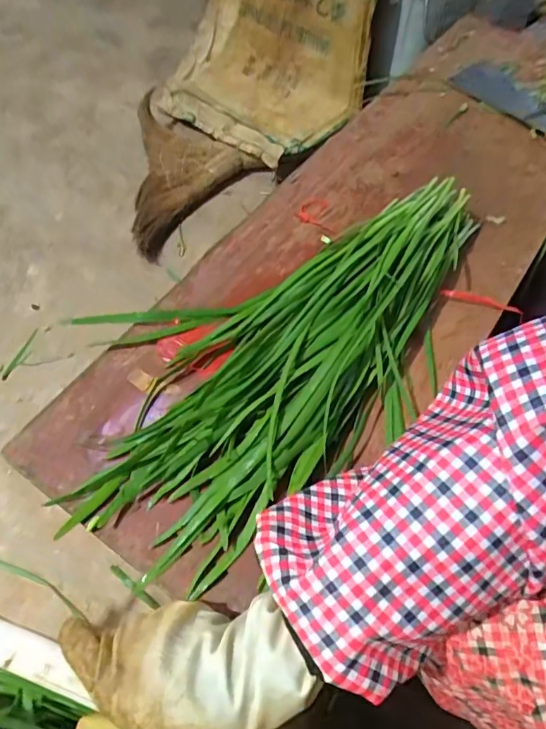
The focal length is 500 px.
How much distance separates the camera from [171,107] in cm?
138.6

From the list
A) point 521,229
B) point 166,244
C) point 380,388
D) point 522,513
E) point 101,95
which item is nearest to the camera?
point 522,513

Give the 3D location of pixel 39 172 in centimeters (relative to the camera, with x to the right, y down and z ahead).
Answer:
(-55.7, -45.8, 119.0)

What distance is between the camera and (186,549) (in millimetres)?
359

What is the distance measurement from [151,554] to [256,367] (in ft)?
0.53

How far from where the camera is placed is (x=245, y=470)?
37.9cm

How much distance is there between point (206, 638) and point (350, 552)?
107 mm

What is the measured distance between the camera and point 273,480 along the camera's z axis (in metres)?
0.37

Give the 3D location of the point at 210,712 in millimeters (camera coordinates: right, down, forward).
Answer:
(-33, 183, 262)

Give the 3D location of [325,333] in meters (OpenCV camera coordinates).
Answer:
(0.045, -0.026, 0.425)

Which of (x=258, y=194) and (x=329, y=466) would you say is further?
(x=258, y=194)

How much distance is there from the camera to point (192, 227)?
1.09 m

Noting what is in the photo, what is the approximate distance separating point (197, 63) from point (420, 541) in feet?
5.35

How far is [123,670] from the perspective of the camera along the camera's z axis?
0.28 meters

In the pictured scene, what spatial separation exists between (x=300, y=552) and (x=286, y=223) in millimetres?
371

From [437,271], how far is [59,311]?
0.73 m

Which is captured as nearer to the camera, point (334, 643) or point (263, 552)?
point (334, 643)

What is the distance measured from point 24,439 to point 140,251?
67.2 centimetres

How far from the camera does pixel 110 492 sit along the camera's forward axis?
37.5 cm

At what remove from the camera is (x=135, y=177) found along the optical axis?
1.19 metres

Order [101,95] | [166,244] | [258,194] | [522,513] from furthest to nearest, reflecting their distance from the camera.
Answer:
[101,95] > [258,194] > [166,244] > [522,513]

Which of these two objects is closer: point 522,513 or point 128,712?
point 522,513

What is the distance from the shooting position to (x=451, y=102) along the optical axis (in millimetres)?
710
